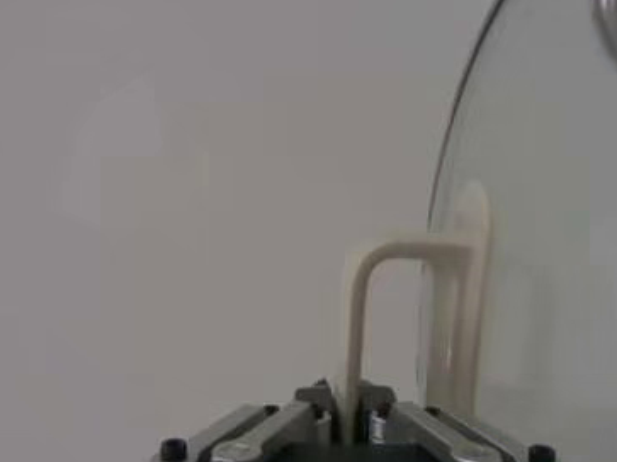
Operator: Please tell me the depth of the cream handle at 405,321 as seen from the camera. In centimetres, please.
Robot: 59 cm
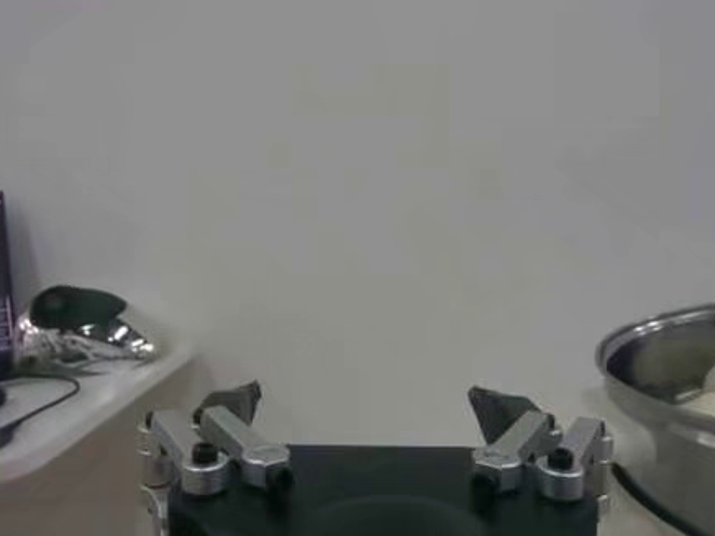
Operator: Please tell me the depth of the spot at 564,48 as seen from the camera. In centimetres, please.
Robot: 69 cm
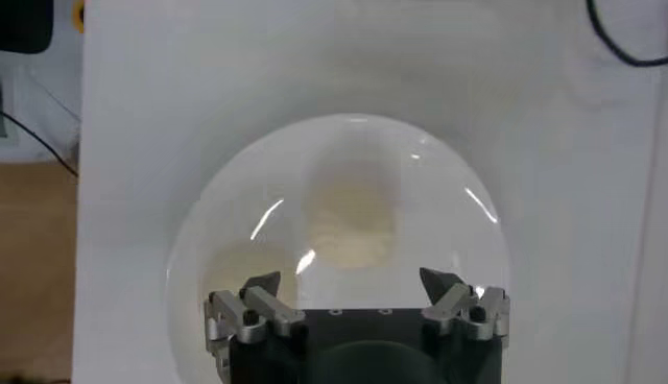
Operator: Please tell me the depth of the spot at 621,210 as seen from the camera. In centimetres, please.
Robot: 42 cm
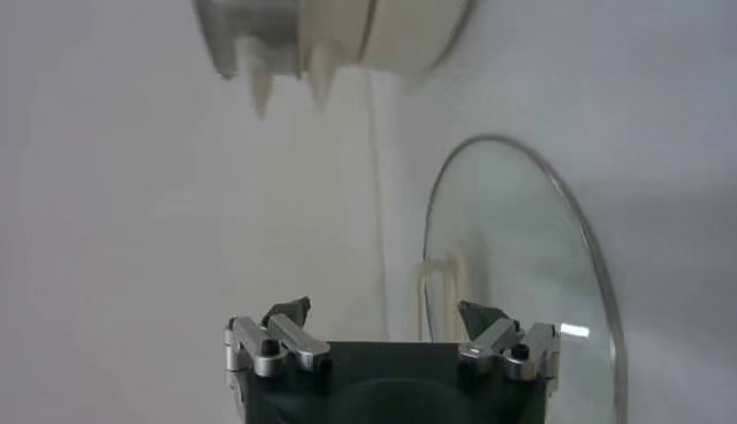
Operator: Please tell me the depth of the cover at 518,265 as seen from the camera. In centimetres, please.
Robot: 29 cm
